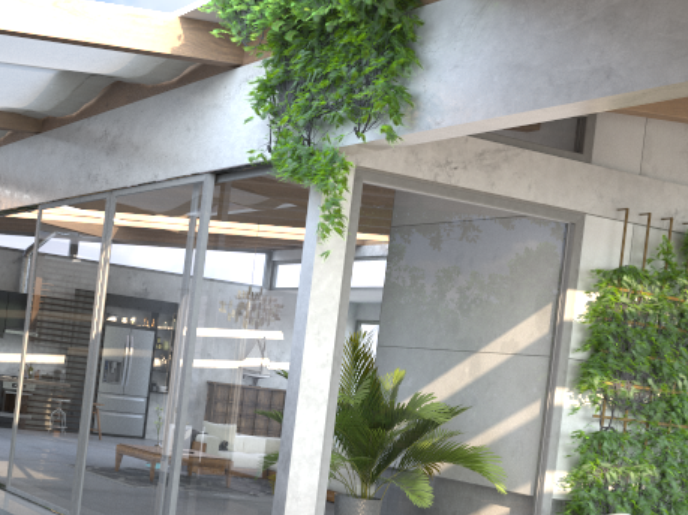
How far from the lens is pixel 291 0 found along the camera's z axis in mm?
7721

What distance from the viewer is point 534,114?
21.3 feet

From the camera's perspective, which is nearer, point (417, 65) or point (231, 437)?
point (417, 65)

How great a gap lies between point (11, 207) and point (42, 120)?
1015 mm

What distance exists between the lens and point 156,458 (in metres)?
9.43

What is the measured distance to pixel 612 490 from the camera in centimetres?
900

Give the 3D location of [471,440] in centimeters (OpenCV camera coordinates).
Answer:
(81, 118, 858)

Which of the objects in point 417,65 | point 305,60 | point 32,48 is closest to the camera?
point 417,65

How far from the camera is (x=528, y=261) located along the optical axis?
29.0ft

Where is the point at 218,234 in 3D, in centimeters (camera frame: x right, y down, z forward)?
(-88, -16, 929)

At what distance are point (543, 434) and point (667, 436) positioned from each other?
90cm

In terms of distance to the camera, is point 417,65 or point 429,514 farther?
point 429,514

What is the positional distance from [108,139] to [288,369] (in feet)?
12.2

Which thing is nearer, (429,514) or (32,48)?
(429,514)

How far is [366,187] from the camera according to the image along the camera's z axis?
8191 mm

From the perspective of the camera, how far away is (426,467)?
839cm

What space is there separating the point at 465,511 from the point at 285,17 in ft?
10.8

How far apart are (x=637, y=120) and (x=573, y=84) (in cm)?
327

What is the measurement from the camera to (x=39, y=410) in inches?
460

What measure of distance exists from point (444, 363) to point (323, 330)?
37.6 inches

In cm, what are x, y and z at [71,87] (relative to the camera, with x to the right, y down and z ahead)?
(-232, -145, 1131)

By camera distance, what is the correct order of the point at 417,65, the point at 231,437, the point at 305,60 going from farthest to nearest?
the point at 231,437 → the point at 305,60 → the point at 417,65

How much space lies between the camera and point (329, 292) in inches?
314
